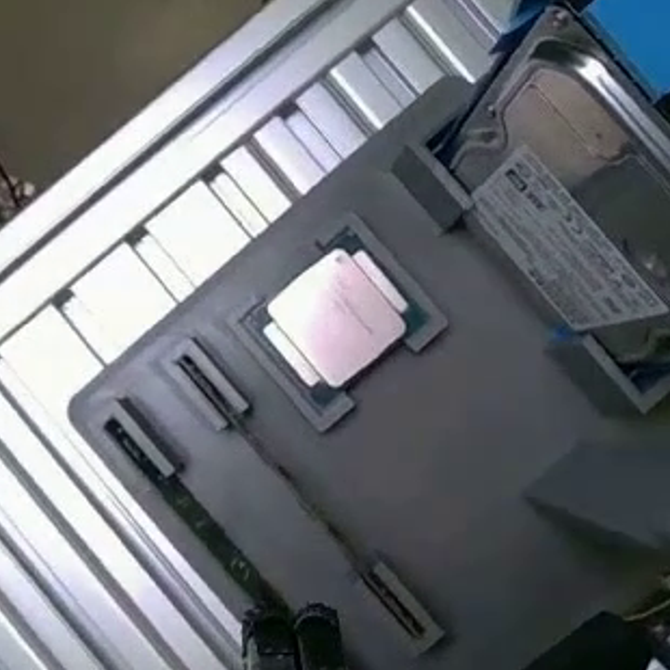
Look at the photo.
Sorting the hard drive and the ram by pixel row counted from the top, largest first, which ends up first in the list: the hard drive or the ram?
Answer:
the ram
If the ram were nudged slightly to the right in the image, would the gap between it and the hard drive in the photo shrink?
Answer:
yes
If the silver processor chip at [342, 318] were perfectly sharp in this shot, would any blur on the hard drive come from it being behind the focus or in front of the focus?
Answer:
in front of the focus
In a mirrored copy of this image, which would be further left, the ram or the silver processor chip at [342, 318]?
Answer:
the silver processor chip
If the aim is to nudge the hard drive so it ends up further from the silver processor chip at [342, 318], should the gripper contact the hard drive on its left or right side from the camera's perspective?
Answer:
left
